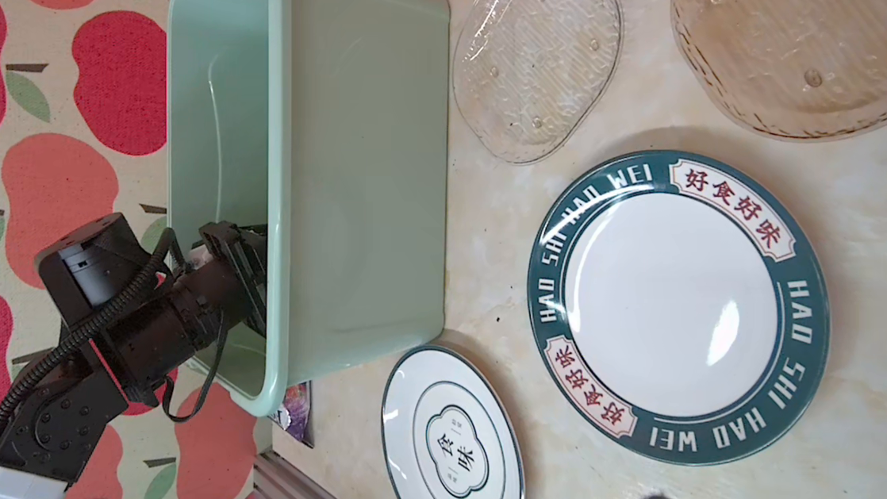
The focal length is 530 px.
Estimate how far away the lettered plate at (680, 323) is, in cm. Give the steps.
Real size: about 17.7 cm
Edge pixels: (577, 409), (781, 204)
Size in pixels = sqrt((781 - 577)^2 + (409 - 204)^2) = 289 px
Depth = focal length * real size / size in pixels = 530 * 17.7 / 289 = 32.5 cm
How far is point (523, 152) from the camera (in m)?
0.431
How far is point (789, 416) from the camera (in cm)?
27.9
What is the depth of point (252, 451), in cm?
85.9
